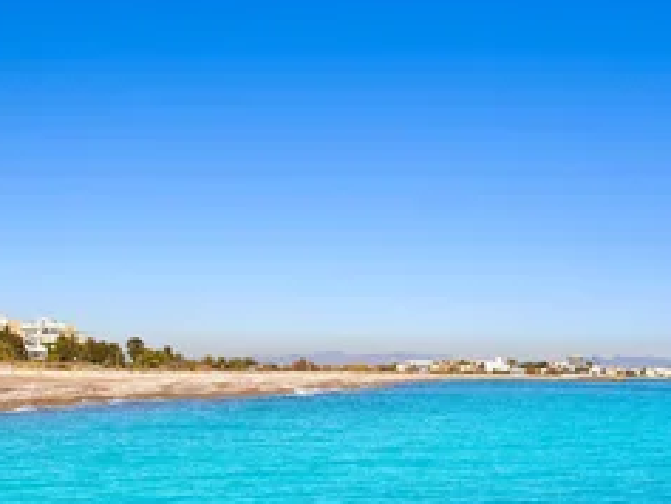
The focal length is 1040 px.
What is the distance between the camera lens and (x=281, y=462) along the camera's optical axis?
140 ft

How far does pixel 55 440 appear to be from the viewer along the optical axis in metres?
49.7

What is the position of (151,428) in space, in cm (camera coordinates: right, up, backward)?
(-1069, -1030, -5929)

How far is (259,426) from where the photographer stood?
65563 mm

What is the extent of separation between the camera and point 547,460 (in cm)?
4665

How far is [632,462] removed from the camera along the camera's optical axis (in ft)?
152

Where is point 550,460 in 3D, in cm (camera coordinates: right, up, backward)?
(928, -917, -4667)

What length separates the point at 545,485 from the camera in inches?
1439

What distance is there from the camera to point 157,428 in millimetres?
59432

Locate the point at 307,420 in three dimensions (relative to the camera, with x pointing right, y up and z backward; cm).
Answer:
(-205, -1199, -7368)

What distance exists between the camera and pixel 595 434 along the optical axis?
64540mm

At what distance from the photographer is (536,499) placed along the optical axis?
3254 centimetres

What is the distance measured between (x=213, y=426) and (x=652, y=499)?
1379 inches
